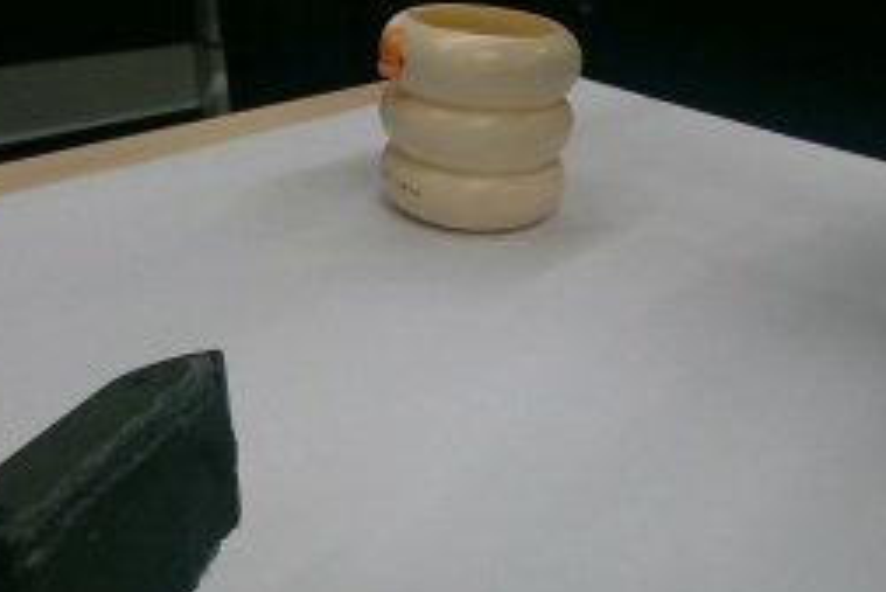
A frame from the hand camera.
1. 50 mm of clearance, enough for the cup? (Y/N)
N
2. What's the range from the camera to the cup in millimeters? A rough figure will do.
Estimated at 352 mm.
